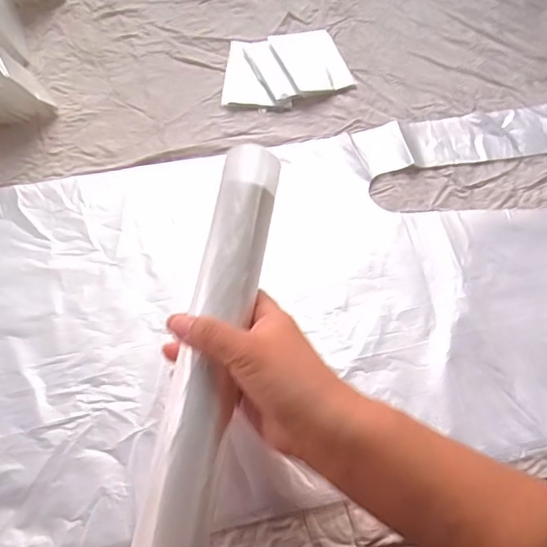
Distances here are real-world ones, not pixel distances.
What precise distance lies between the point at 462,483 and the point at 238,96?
401 mm

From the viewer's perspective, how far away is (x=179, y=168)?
0.465 metres

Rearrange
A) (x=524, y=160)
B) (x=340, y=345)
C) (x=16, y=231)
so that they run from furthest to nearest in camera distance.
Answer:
(x=524, y=160) > (x=16, y=231) > (x=340, y=345)

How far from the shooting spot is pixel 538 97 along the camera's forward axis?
0.528 meters

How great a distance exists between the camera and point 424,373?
38.0cm

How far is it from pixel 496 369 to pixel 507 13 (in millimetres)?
440

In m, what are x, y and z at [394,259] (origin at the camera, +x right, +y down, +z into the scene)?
(0.098, -0.011, 0.423)

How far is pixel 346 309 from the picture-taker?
405 millimetres

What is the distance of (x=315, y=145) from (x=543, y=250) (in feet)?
0.715

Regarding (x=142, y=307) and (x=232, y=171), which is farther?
(x=142, y=307)

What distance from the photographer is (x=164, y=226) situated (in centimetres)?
43.6

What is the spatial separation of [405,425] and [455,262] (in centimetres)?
18.8

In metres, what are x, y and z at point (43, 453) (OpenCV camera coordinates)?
(-0.153, 0.120, 0.345)

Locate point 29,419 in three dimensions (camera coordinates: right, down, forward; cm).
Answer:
(-16.9, 10.1, 35.9)

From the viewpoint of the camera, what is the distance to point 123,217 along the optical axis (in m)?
0.441

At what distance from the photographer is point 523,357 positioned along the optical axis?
0.386 metres

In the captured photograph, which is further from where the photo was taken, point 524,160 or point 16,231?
point 524,160

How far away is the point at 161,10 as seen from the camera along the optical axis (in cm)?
58.6

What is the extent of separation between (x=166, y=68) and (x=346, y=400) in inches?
16.20

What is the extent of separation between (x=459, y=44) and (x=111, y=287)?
0.451m

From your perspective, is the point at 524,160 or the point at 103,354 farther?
the point at 524,160

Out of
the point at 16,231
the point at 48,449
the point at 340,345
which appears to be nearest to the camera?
the point at 48,449

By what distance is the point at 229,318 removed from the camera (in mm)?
319
